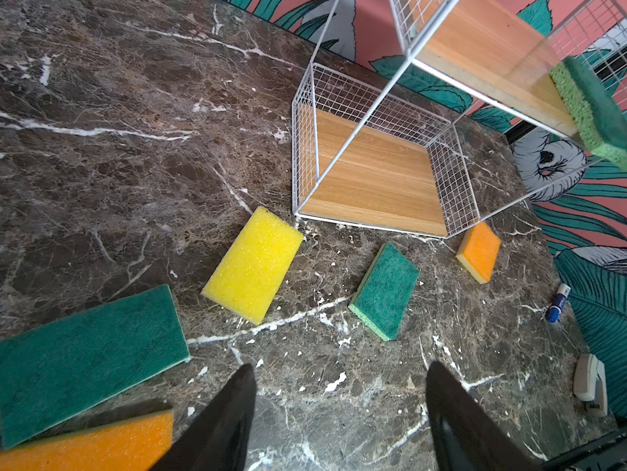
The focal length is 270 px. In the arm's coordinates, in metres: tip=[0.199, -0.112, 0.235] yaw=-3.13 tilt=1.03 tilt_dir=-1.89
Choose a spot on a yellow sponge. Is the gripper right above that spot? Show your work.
Yellow sponge: at (243, 283)
Going straight down, the gripper lands at: (228, 375)
Gap right in the image: about -0.002 m
Gap up in the image: about 0.083 m
Image right, in the arm's axes = (cos(yaw), sin(yaw)) = (cos(-3.13), sin(-3.13)) = (-1.000, -0.012)
Image up, in the arm's axes = (-sin(yaw), cos(yaw)) = (0.012, -1.000)
Move = gap right * image right + gap up * image up = -0.002 * (-1.000, -0.012) + 0.083 * (0.012, -1.000) = (0.003, -0.083) m
Target = tip + move = (0.199, -0.112) + (0.003, -0.083) = (0.202, -0.195) m
Distance to move = sqrt(0.003^2 + (-0.083)^2) = 0.083 m
Lined up (within 0.02 m)? 0.083 >= 0.02, so no
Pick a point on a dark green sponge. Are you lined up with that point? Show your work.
Dark green sponge: at (81, 358)
Going straight down, the gripper lands at: (228, 375)
Gap right in the image: about -0.117 m
Gap up in the image: about 0.012 m
Image right, in the arm's axes = (cos(yaw), sin(yaw)) = (cos(-3.13), sin(-3.13)) = (-1.000, -0.012)
Image up, in the arm's axes = (-sin(yaw), cos(yaw)) = (0.012, -1.000)
Move = gap right * image right + gap up * image up = -0.117 * (-1.000, -0.012) + 0.012 * (0.012, -1.000) = (0.117, -0.011) m
Target = tip + move = (0.199, -0.112) + (0.117, -0.011) = (0.316, -0.123) m
Distance to move = sqrt(0.117^2 + (-0.011)^2) = 0.118 m
Lined up (within 0.02 m)? 0.118 >= 0.02, so no
